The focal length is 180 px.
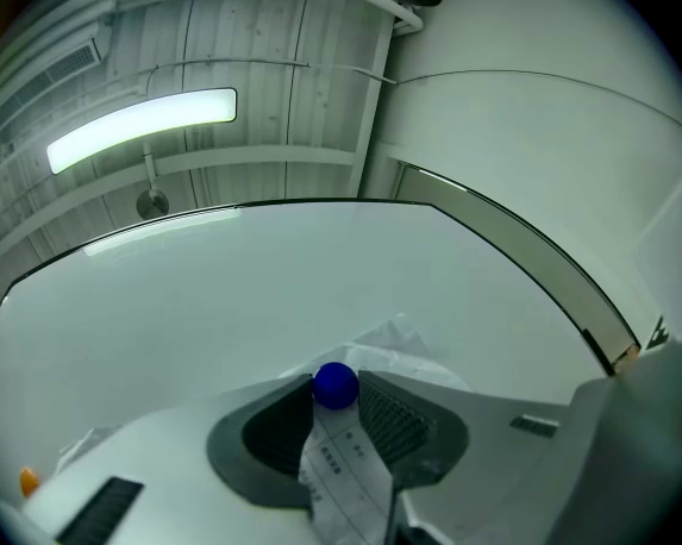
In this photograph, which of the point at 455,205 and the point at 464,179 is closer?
the point at 464,179

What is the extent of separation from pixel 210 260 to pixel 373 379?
206 millimetres

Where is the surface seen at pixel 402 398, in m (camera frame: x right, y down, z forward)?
(0.026, 0.052, 0.063)

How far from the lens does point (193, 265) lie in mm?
167

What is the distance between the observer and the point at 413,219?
402mm

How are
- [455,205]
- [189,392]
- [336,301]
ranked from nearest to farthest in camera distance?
[189,392] → [336,301] → [455,205]

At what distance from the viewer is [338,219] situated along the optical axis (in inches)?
12.46

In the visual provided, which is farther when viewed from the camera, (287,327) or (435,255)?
(435,255)

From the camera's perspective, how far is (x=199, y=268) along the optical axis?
16.6 centimetres

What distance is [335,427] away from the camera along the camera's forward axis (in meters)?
0.084

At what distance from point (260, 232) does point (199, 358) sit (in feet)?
0.608

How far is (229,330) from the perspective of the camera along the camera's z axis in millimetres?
122

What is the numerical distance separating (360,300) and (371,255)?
0.088 m

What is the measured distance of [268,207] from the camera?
1.034 ft

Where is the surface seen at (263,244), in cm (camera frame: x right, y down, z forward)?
(-9.9, -3.7, 21.8)

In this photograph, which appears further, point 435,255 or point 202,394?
point 435,255

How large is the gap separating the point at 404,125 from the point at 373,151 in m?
0.393

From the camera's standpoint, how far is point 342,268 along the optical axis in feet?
0.677

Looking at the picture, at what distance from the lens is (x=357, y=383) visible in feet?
0.317

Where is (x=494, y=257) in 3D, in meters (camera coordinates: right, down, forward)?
(0.359, -0.039, 0.349)

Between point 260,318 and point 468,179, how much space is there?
4.072ft

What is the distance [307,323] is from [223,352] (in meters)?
0.069

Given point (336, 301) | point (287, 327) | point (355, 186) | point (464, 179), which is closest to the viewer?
point (287, 327)
